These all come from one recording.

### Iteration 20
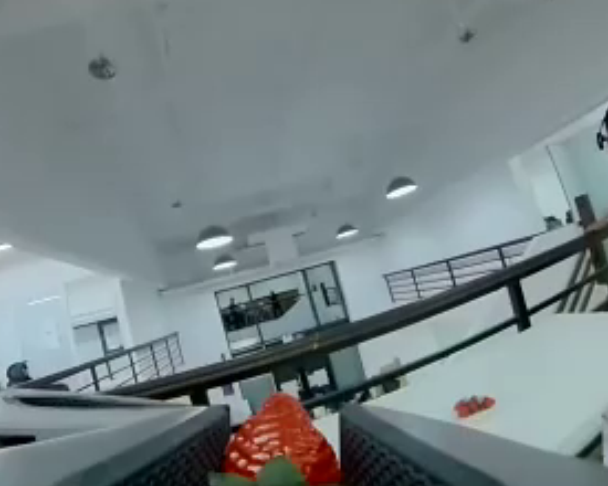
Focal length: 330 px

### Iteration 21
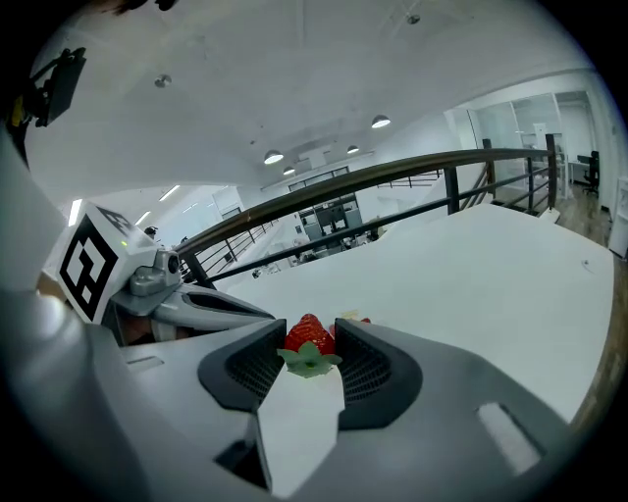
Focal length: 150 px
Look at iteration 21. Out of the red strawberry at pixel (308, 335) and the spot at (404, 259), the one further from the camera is the spot at (404, 259).
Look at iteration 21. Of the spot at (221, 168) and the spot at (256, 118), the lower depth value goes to the spot at (256, 118).
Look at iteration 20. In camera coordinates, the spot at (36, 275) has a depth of 4.92 meters.
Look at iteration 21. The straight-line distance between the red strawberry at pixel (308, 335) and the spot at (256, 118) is 4.36 meters.
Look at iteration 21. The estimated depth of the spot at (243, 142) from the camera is 3.46 meters.
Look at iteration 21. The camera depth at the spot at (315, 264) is 0.52 meters.
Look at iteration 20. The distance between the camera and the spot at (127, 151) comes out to 3.61 meters.
